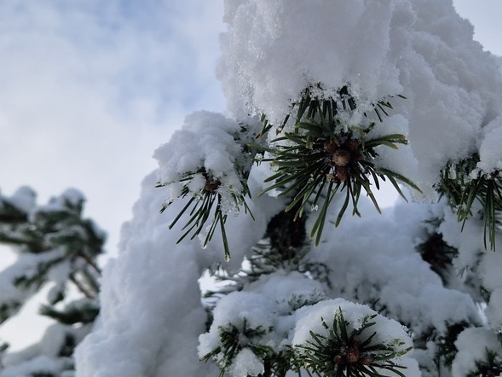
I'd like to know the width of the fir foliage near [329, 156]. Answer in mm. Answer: 100 mm
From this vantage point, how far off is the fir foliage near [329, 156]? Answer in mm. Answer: 266 mm
